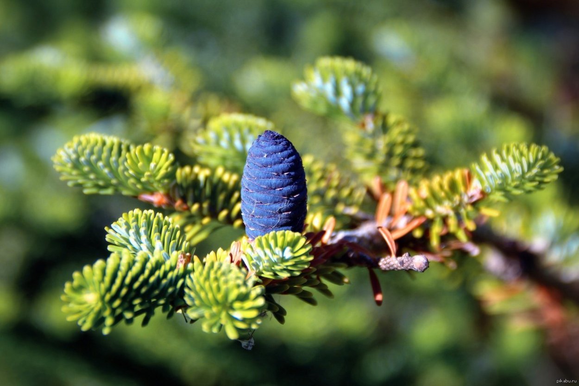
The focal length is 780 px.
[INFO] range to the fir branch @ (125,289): 363 mm
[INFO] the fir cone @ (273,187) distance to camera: 403 mm
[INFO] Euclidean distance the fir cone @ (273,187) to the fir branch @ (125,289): 92 mm
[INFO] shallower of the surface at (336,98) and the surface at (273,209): the surface at (273,209)
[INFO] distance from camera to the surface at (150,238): 405 mm
